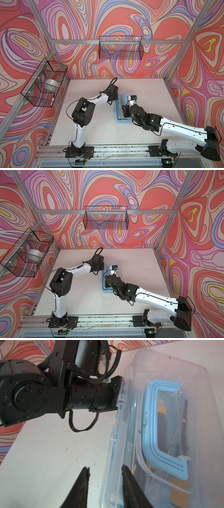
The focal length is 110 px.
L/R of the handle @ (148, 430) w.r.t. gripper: right
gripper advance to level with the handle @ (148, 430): 0.09 m
